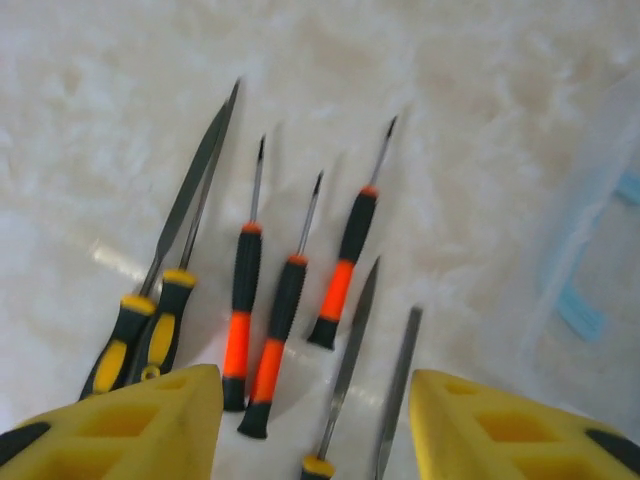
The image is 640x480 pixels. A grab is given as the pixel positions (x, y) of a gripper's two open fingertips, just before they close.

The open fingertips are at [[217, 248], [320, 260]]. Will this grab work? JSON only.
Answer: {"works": true}

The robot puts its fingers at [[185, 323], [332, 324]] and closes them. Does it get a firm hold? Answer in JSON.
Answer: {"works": false, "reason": "blocked"}

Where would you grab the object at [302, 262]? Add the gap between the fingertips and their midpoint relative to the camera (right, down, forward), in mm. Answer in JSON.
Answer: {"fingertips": [[202, 308], [297, 393]], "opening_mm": 67, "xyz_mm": [-32, 56, 205]}

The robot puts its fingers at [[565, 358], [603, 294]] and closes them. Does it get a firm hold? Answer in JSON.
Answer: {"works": true}

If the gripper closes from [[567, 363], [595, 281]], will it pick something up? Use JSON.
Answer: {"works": true}

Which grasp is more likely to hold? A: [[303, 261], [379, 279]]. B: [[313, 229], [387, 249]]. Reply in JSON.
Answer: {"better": "B", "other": "blocked"}

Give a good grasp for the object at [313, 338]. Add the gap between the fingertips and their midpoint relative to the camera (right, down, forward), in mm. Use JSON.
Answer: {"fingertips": [[316, 250], [371, 270]], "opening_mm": 35, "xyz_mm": [18, 10, 225]}

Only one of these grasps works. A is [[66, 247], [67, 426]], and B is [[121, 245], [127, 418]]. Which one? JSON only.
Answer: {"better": "B", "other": "slips"}

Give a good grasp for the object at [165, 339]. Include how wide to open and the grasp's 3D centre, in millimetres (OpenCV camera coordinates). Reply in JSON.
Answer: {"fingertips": [[94, 306], [203, 341]], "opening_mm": 54, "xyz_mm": [-80, 40, 192]}

